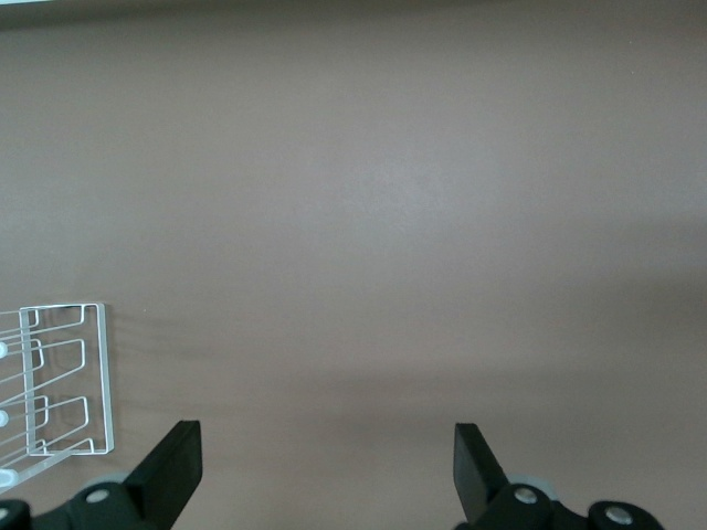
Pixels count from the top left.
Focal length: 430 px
More than 0.3 meters between the camera and the rack near (62, 381)? (Y/N) -> Y
Does point (117, 436) fall at a range of less than 1.5 meters from the camera? (Y/N) -> Y
What's the range from the camera to point (497, 330) in m? Digits only. -> 0.575
Along the camera's depth axis, how much farther is point (86, 284) than point (574, 20) in m? Digits only. -> 0.090
In three-dimensional space, how far apart are point (497, 330) and the rack near (62, 381) in m? Digits only. -> 0.651
Find the distance between point (299, 413) and the camera. I need it in m. Digits only. -> 0.609
Based on this photo, what's the distance between point (299, 413) and point (86, 284) in m? Digits only. -> 0.377
Depth estimate for point (330, 335), please. I need it in m. Digits only. -> 0.601
